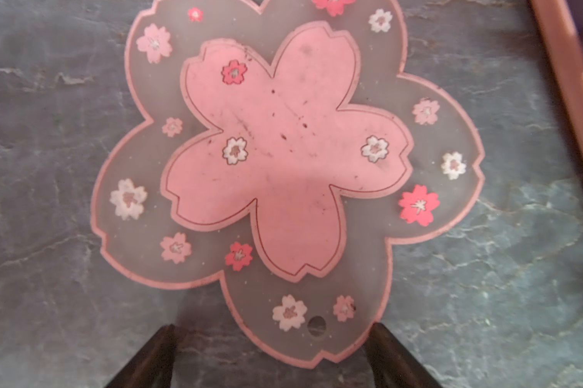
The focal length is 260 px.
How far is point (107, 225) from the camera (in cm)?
10.4
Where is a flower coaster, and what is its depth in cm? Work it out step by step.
Pixel: (298, 158)
Edges: (125, 57), (443, 231)
Size in the image = √((443 - 125)² + (231 - 57)²) = 362 px
True size ≈ 14.9 cm
Depth = focal length × true size / size in the image = 260 × 14.9 / 362 = 10.7 cm
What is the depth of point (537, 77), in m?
0.112
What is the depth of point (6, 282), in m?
0.103
